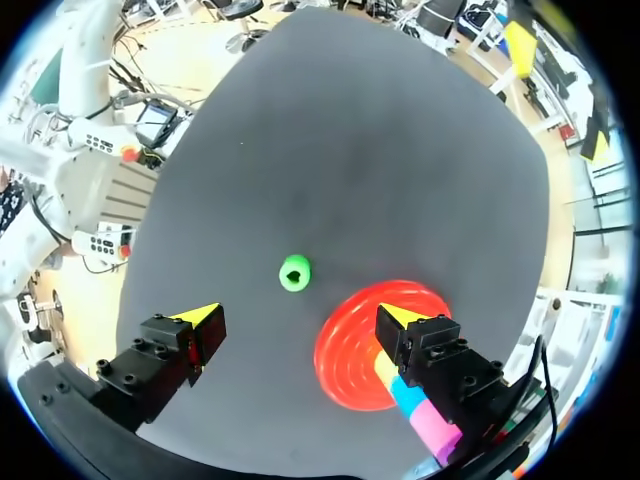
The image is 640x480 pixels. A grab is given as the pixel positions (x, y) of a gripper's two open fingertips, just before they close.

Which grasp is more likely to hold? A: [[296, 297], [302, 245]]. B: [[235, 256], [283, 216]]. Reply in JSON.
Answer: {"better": "A", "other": "misses"}

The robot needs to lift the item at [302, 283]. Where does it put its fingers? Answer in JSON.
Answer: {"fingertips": [[274, 260], [318, 282]]}

